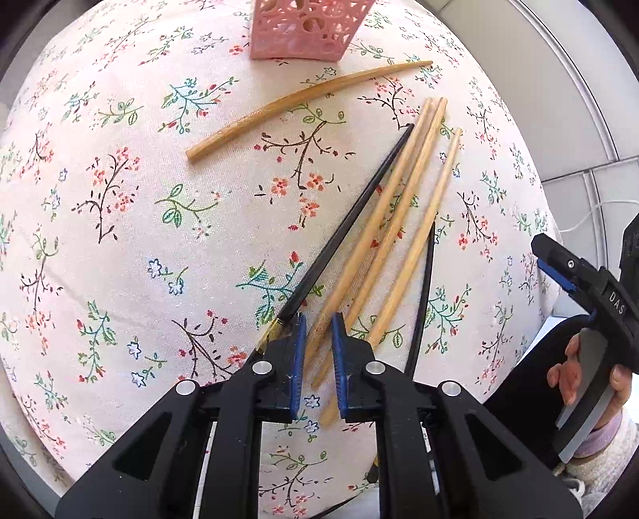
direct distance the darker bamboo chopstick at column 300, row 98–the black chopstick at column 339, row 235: 88 millimeters
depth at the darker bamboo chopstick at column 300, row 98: 124 millimeters
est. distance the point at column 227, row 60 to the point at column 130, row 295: 159 millimeters
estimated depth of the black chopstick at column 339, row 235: 129 millimeters
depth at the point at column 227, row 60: 117 millimeters
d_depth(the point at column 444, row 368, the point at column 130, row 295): 50 millimeters
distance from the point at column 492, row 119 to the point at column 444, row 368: 255 millimeters
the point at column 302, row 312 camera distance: 123 millimeters
